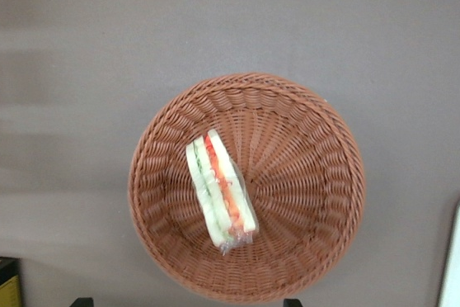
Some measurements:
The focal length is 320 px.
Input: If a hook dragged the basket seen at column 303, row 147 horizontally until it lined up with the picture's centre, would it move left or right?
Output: Left
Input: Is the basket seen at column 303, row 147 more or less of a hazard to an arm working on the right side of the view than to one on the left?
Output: More
